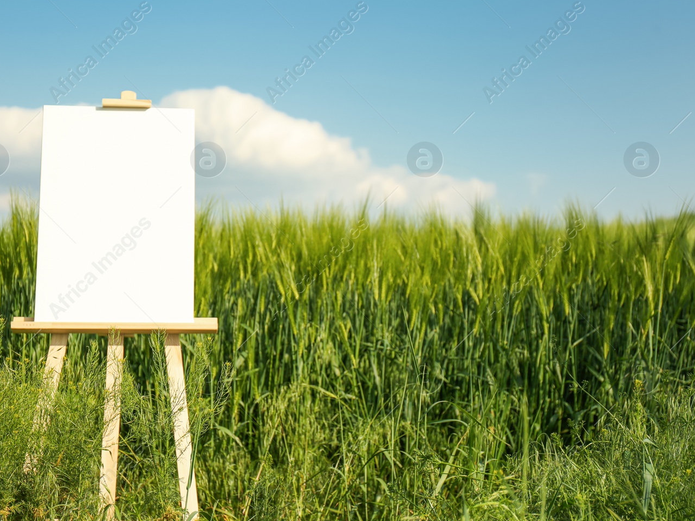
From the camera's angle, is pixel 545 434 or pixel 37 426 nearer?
pixel 37 426

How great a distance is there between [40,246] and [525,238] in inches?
85.9

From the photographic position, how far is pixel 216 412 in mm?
2219

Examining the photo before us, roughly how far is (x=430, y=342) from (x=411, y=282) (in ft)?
0.94

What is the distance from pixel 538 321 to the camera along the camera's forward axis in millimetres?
2602

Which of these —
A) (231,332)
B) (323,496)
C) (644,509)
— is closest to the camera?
(644,509)

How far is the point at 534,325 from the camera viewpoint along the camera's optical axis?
2.58 metres

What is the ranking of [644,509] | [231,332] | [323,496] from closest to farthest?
[644,509], [323,496], [231,332]

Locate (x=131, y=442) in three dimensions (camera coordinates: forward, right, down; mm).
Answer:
(2312, -944, 796)

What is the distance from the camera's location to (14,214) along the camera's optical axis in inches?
100.0

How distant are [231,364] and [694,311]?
230 cm

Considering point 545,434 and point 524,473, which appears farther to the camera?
point 545,434

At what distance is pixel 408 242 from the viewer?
2.80m

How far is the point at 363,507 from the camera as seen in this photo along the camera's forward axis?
2.09m

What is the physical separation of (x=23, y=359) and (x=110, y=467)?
0.47m

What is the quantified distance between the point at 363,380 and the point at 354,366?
0.15 meters

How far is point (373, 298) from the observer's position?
2.55 m

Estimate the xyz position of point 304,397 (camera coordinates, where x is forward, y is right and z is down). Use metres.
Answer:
(2.31, -0.19, 0.59)

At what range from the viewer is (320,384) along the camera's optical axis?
2.32m

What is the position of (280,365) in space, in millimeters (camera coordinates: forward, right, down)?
(2396, -297, 466)

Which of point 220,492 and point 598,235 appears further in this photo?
point 598,235

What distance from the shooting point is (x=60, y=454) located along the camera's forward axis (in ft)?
5.12

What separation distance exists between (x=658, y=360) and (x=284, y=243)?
189 cm
